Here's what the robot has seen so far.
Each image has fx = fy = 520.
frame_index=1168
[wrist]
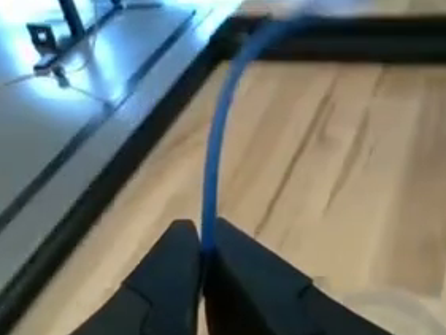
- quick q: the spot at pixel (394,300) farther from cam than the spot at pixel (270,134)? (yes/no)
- no
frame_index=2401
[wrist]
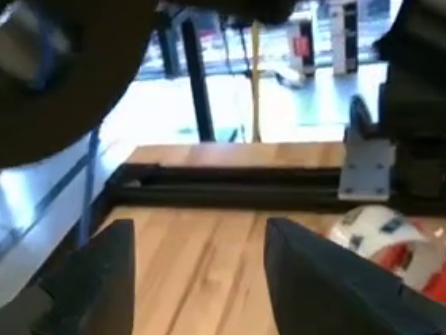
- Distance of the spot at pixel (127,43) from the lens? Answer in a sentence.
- The spot at pixel (127,43) is at a depth of 12.2 centimeters.
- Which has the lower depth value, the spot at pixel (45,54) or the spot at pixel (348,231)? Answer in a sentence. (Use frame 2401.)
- Between the spot at pixel (45,54) and the spot at pixel (348,231), the one that comes first in depth is the spot at pixel (45,54).
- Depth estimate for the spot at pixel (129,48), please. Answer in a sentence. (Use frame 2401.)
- The distance between the lens and the spot at pixel (129,48) is 12.3 centimeters.
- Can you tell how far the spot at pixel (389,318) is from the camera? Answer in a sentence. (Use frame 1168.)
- The camera sees the spot at pixel (389,318) at a depth of 33.6 centimeters.
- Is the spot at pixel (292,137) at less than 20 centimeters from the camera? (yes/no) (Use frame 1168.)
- no
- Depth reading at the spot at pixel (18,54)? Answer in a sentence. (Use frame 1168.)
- As far as I can tell, the spot at pixel (18,54) is 293.5 centimeters from the camera.
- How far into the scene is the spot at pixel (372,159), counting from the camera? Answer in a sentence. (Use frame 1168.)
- From the lens, the spot at pixel (372,159) is about 44.9 centimeters away.
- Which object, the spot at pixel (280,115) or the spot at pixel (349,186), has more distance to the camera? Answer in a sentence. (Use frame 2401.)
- Seen from the camera, of the spot at pixel (280,115) and the spot at pixel (349,186) the further one is the spot at pixel (280,115).
